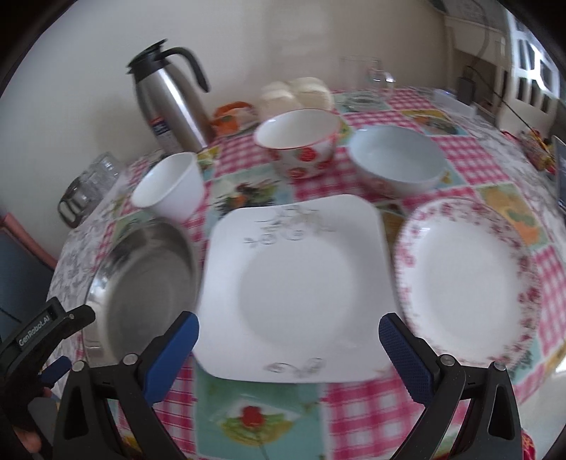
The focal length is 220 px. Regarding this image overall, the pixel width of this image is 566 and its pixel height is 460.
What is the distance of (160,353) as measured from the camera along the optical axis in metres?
0.067

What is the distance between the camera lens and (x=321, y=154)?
23.4 centimetres

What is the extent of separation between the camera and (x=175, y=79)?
28.8 cm

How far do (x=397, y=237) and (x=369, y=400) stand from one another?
0.156m

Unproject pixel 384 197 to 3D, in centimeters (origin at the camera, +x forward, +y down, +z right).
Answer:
(23.3, -6.1, 11.5)

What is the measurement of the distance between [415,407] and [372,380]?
0.047 m

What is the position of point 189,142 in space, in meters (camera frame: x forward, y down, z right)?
(0.387, -0.228, -0.206)

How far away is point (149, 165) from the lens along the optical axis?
0.469m

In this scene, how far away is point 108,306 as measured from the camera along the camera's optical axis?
242 millimetres

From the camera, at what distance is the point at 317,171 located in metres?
0.262

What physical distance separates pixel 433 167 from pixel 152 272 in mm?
374

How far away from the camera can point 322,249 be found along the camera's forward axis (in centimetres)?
20.8

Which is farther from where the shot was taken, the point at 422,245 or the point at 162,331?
the point at 162,331

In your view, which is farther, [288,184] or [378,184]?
[288,184]

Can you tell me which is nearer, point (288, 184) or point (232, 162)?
point (288, 184)

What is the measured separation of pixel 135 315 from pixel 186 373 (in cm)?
11.5

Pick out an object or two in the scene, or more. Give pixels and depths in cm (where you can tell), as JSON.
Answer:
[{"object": "steel thermos", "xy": [170, 96], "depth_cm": 30.1}, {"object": "square white plate", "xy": [297, 287], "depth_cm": 19.4}, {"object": "white cup-bowl", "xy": [170, 188]}, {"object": "pale blue bowl", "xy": [396, 159], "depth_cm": 22.6}, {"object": "glass mug", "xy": [379, 78]}, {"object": "floral round plate", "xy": [467, 283], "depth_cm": 15.3}]

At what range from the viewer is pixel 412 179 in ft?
0.679
